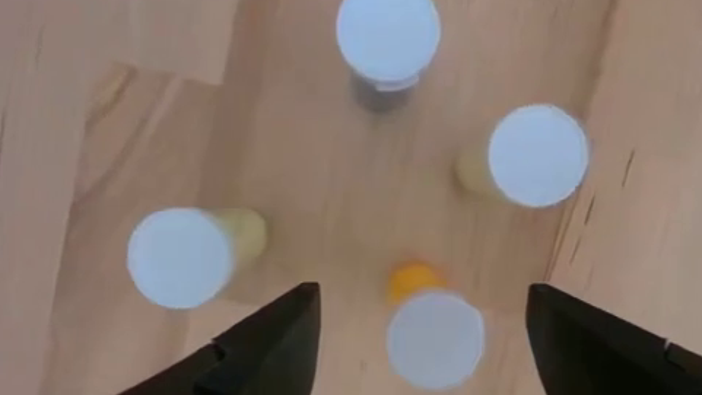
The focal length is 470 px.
<question>what is distance of the orange-bodied bottle at (434, 337) to the camera</question>
<answer>4.8 in</answer>
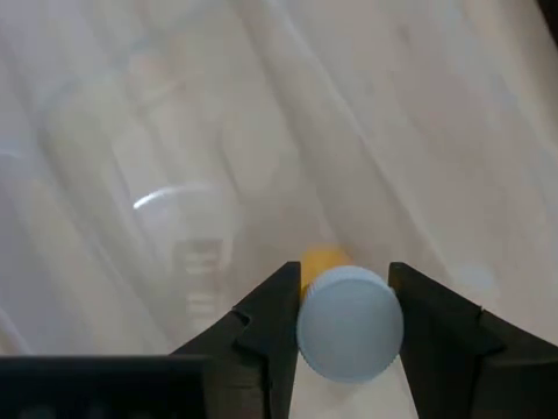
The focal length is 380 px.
<question>what is distance of the spot at pixel (255, 141) to the camera</question>
<answer>6.5 in</answer>
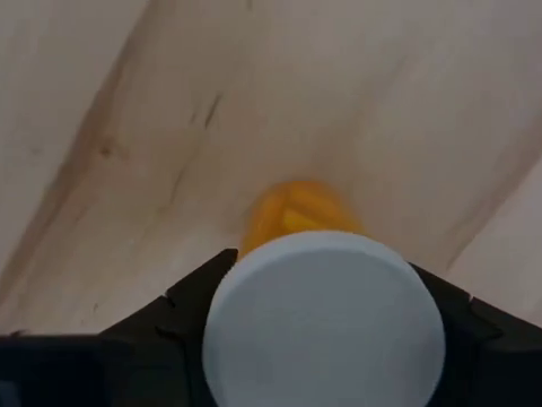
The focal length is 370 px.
<question>what is distance of the spot at pixel (439, 223) to the camera</question>
<answer>4.8 in</answer>
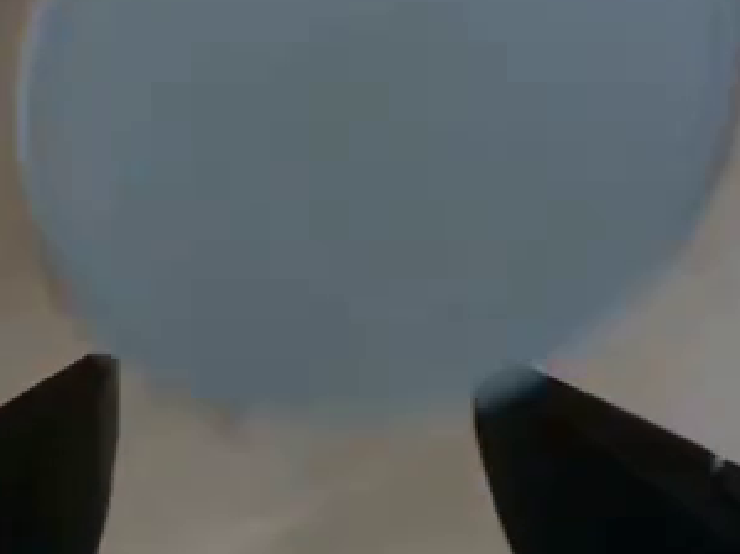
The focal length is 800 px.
<question>what is distance of the spot at pixel (132, 448) to the camera</question>
<answer>5.5 in</answer>
